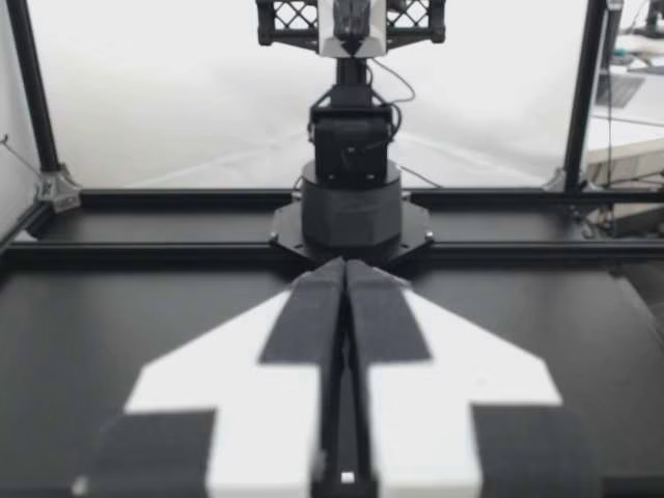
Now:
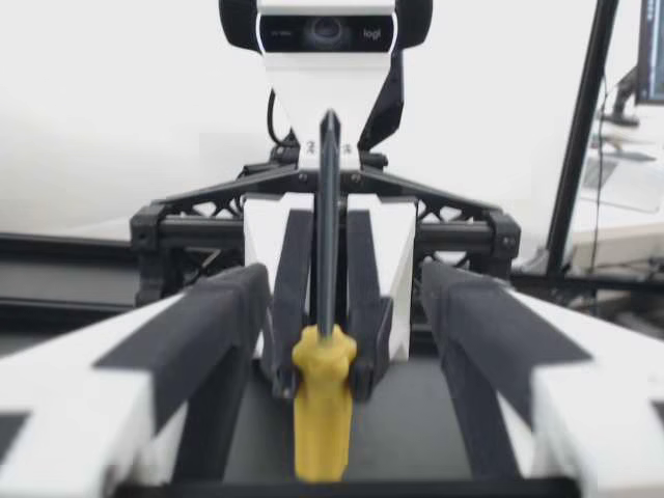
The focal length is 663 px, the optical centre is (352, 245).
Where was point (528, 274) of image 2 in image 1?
[549, 192]
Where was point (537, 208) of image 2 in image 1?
[555, 132]
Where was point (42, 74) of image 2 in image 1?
[109, 47]
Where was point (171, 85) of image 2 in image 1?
[219, 47]
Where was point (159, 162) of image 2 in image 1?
[214, 116]
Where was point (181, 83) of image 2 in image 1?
[227, 45]
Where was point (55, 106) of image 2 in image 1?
[122, 74]
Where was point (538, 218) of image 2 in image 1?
[556, 141]
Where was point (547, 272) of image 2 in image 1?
[565, 190]
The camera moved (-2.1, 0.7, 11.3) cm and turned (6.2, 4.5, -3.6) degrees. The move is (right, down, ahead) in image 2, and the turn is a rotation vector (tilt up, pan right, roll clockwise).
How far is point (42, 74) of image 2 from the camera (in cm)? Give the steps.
In image 1: (109, 47)
Lens distortion: small
Corrected for the turn = (109, 47) rotated by (-6.2, -4.5, 3.6) degrees = (67, 102)
Shift in y = 102 − 74 = 28 px
Pixels from centre = 102 − 245 = -143 px
Depth = (focal length × move down − pixels from centre × move ahead) ÷ shift = (663 × 0.7 − (-143) × 11.3) ÷ 28 = (464.1 − (-1615.9)) ÷ 28 = 2080 ÷ 28 = 74.3 cm
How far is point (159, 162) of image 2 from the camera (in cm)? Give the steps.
In image 1: (214, 116)
Lens distortion: small
Corrected for the turn = (214, 116) rotated by (-6.2, -4.5, 3.6) degrees = (168, 177)
Shift in y = 177 − 162 = 15 px
Pixels from centre = 177 − 245 = -68 px
Depth = (focal length × move down − pixels from centre × move ahead) ÷ shift = (663 × 0.7 − (-68) × 11.3) ÷ 15 = (464.1 − (-768.4)) ÷ 15 = 1232.5 ÷ 15 = 82.2 cm
